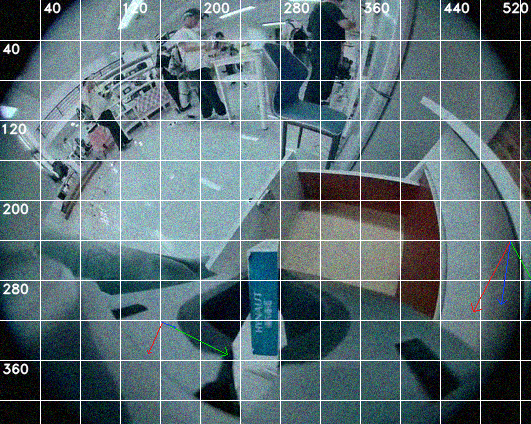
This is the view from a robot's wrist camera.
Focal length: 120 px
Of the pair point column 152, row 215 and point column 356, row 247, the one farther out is point column 152, row 215.
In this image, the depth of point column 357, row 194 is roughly 26 cm.
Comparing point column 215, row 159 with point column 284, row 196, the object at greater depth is point column 215, row 159.
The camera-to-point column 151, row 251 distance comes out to 70 cm.
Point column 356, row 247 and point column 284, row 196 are 20 cm apart.
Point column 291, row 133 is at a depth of 119 cm.
